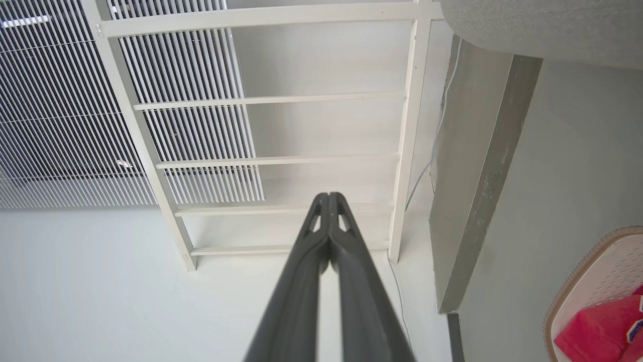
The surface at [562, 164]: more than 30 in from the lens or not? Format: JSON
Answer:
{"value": false}
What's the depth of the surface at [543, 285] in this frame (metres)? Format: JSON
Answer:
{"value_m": 0.533}
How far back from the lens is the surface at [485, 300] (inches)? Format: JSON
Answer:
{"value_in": 29.5}
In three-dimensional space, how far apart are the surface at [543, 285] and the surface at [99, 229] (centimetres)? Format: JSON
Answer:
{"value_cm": 152.9}
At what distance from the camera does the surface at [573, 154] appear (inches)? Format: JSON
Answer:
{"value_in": 17.8}
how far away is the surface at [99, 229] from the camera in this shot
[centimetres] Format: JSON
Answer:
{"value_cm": 102.0}
